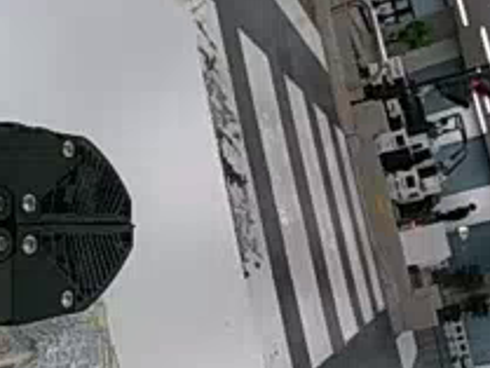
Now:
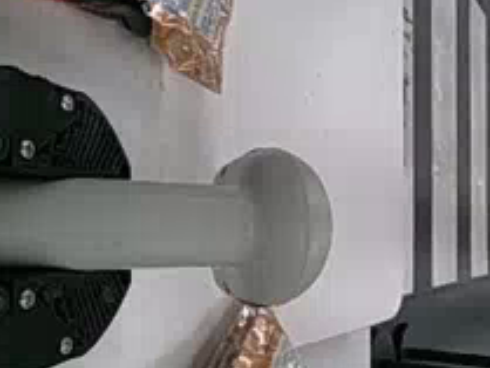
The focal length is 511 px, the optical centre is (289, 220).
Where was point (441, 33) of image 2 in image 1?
[267, 122]
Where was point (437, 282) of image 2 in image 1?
[316, 363]
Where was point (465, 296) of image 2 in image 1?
[343, 362]
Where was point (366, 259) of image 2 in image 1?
out of view
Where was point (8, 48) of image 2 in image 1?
out of view
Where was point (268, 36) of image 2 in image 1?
out of view
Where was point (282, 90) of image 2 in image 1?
out of view
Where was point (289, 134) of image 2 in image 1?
out of view
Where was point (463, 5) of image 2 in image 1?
[280, 89]
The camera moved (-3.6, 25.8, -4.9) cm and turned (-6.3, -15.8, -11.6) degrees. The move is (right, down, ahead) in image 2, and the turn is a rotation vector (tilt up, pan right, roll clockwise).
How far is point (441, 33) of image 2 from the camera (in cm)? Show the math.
In image 1: (267, 122)
Lens distortion: small
With the camera's turn undone = (267, 122) rotated by (6.3, 15.8, 11.6) degrees = (438, 70)
Shift in y = 70 - 33 = 37 px
Pixels from centre = 70 - 220 = -150 px
Depth = (focal length * move down - pixels from centre * move ahead) / shift = (511 * 25.8 - (-150) * (-4.9)) / 37 = (13183.8 - 735) / 37 = 12448.8 / 37 = 336.5 cm
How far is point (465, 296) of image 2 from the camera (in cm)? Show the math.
In image 1: (343, 362)
Lens distortion: small
With the camera's turn undone = (343, 362) rotated by (6.3, 15.8, 11.6) degrees = (463, 333)
Shift in y = 333 - 296 = 37 px
Pixels from centre = 333 - 220 = 113 px
Depth = (focal length * move down - pixels from centre * move ahead) / shift = (511 * 25.8 - 113 * (-4.9)) / 37 = (13183.8 - (-553.7)) / 37 = 13737.5 / 37 = 371.3 cm
